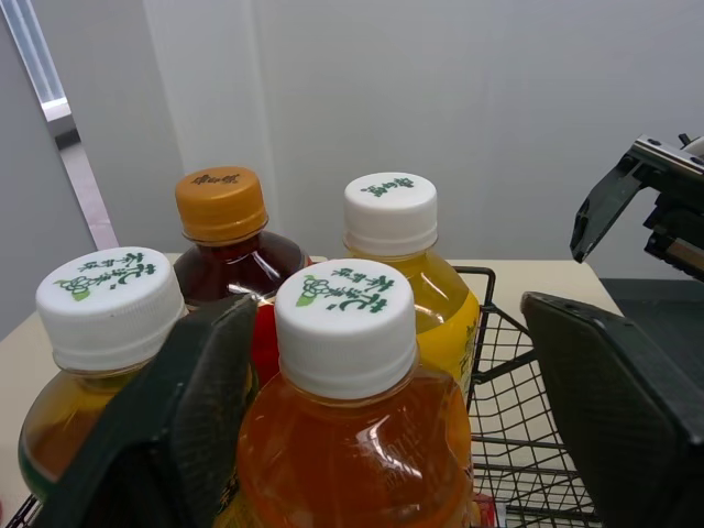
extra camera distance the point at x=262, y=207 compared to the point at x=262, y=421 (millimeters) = 49
